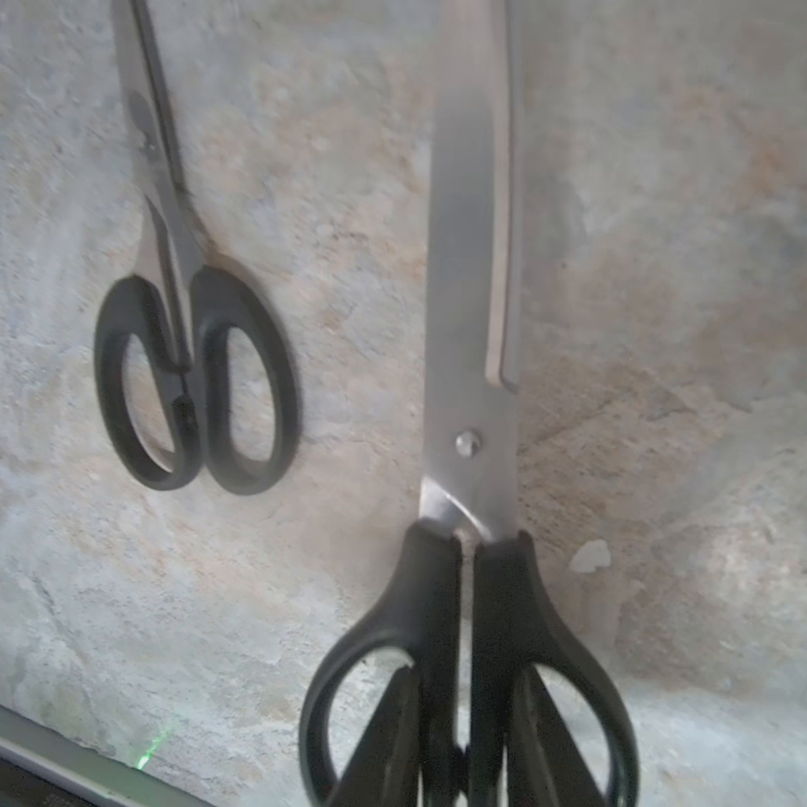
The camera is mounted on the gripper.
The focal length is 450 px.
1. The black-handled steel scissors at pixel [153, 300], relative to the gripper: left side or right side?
Left.
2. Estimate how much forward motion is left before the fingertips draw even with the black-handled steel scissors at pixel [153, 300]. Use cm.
About 5.6 cm.
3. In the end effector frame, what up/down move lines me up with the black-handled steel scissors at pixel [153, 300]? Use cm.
6.0 cm up.
